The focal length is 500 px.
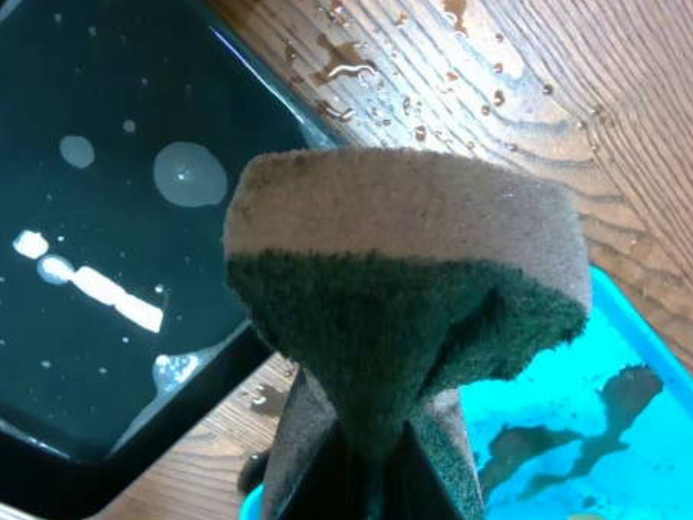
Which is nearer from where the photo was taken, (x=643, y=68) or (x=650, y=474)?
(x=643, y=68)

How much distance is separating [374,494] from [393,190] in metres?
0.045

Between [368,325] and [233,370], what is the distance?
0.739ft

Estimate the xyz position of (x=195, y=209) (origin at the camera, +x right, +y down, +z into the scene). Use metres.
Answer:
(-0.074, -0.025, 0.250)

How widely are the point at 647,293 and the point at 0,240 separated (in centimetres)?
36.8

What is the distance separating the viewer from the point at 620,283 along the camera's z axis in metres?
0.305

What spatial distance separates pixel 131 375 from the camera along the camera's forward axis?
0.291 m

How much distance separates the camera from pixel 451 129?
9.87 inches

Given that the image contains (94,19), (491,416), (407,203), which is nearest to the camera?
(407,203)

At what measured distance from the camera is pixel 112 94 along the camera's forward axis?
222mm

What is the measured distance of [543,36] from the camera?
0.770 feet

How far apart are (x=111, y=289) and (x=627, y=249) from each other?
11.66 inches

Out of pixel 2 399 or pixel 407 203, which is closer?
pixel 407 203

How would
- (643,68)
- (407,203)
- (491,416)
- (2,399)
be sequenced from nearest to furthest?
1. (407,203)
2. (643,68)
3. (2,399)
4. (491,416)

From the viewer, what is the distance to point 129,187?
0.793ft

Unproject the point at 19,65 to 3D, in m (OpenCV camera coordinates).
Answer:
(-0.136, -0.081, 0.214)

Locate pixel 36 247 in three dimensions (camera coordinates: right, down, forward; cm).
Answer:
(-15.2, -0.6, 25.0)

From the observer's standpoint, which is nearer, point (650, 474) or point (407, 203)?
point (407, 203)

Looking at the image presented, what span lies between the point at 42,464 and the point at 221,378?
124 millimetres

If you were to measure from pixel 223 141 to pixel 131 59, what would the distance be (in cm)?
5.0

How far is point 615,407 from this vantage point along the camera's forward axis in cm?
34.8

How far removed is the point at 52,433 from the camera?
0.301 meters

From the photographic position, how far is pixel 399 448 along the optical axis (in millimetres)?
77
